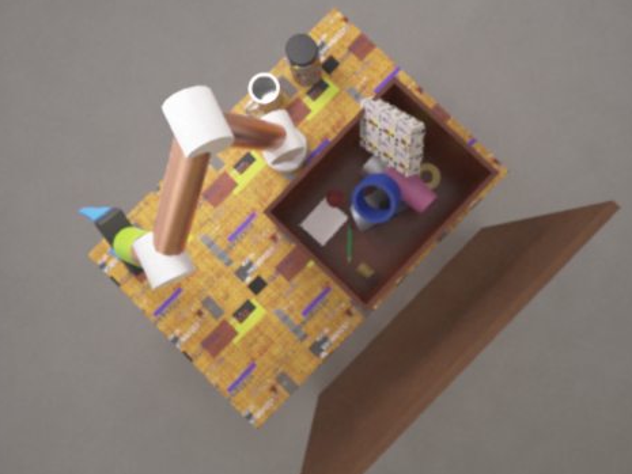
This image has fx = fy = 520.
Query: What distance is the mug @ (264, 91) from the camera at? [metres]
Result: 1.27 metres.
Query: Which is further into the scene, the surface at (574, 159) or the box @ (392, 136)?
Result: The surface at (574, 159).
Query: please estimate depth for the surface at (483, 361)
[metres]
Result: 1.92 metres.
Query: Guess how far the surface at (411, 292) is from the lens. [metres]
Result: 1.95 metres.
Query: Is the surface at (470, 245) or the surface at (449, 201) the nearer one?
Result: The surface at (449, 201).
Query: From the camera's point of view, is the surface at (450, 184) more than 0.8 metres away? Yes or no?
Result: Yes.
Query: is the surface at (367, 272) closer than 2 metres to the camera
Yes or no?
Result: Yes.
